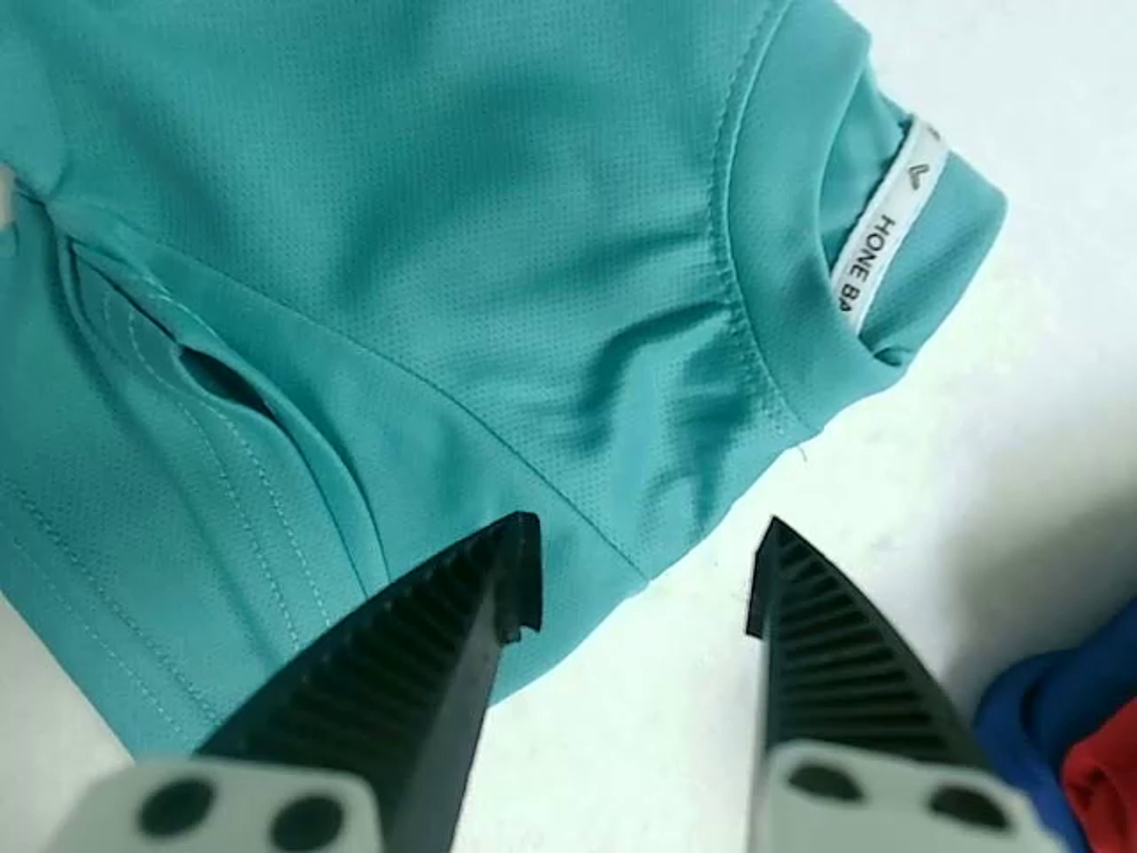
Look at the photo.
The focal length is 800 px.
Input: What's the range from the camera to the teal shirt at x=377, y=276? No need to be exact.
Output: 17 cm
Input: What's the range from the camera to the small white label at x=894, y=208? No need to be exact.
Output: 16 cm
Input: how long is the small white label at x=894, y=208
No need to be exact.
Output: 4 cm
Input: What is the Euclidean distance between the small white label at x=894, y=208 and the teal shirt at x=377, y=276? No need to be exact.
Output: 11 cm
